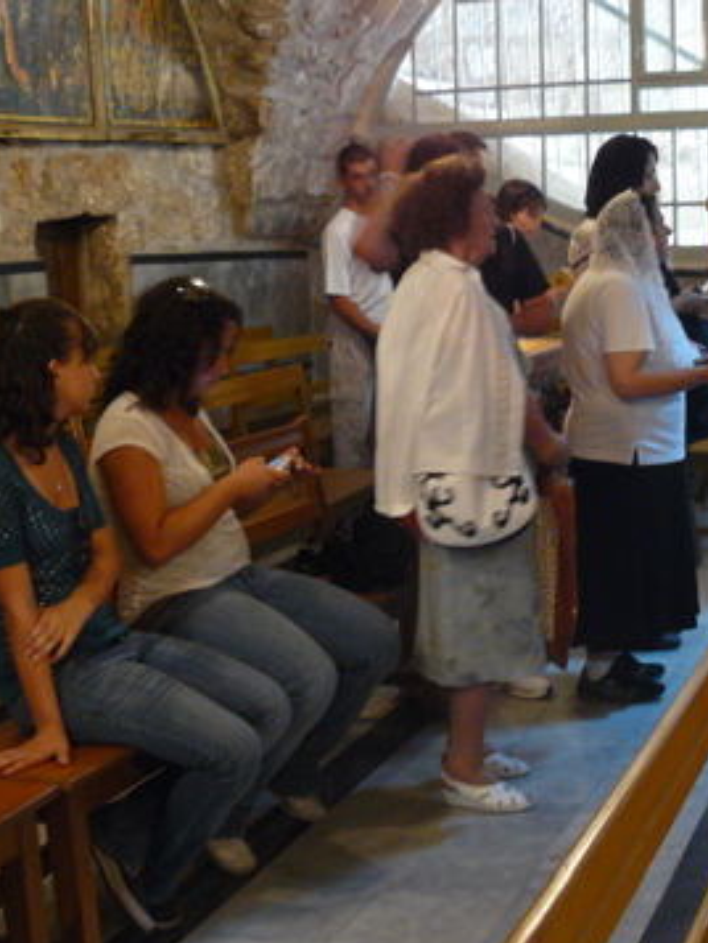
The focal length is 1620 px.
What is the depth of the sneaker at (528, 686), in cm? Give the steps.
Opposite edges: (507, 687), (553, 687)
Physical span across the view ≈ 13.8 cm
Span in the image = 553 − 507 = 46 px
Depth = focal length × physical span ÷ span in the image = 1620 × 13.8 ÷ 46 = 486.0 cm
